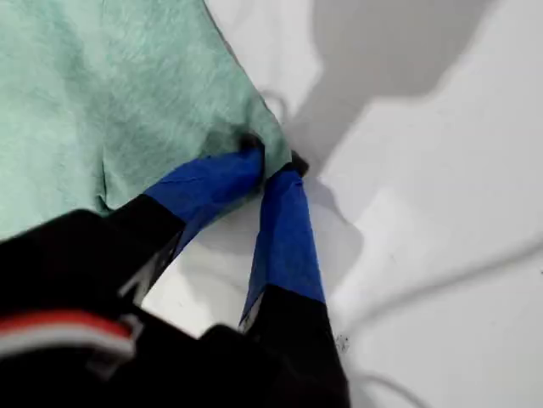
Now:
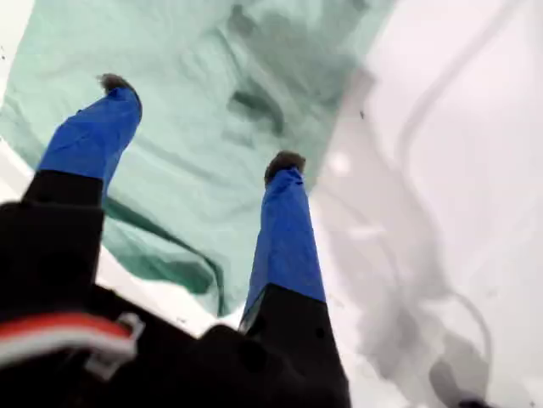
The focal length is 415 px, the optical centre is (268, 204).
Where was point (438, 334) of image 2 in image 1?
out of view
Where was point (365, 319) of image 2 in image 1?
out of view
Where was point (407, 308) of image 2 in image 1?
out of view
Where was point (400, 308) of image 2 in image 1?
out of view
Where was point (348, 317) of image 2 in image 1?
out of view
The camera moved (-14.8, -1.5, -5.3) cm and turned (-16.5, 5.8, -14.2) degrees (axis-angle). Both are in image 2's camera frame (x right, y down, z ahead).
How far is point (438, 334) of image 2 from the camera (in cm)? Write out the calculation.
In image 1: out of view, so can't triangulate
Depth by eye ≈ 31.9 cm
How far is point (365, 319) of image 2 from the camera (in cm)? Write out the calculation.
In image 1: out of view, so can't triangulate
Depth by eye ≈ 33.7 cm
